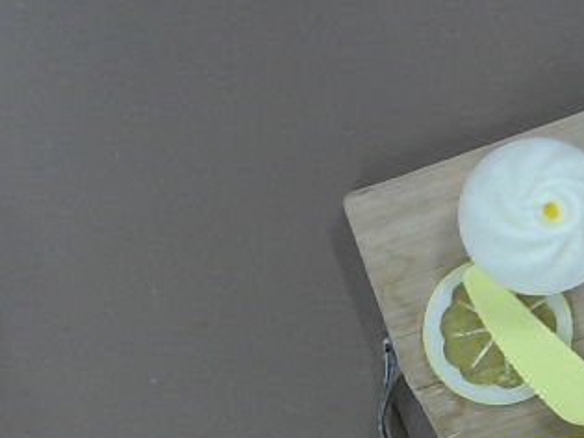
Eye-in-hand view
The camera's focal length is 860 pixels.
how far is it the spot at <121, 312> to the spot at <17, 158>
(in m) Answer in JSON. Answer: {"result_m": 0.084}
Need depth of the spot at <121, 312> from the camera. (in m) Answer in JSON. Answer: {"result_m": 0.382}
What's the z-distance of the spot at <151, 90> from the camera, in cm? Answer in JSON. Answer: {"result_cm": 38.4}
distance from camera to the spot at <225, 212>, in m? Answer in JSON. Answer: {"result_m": 0.376}
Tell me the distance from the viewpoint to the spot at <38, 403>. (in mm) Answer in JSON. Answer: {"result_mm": 387}
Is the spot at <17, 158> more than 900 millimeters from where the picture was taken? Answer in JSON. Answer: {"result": false}
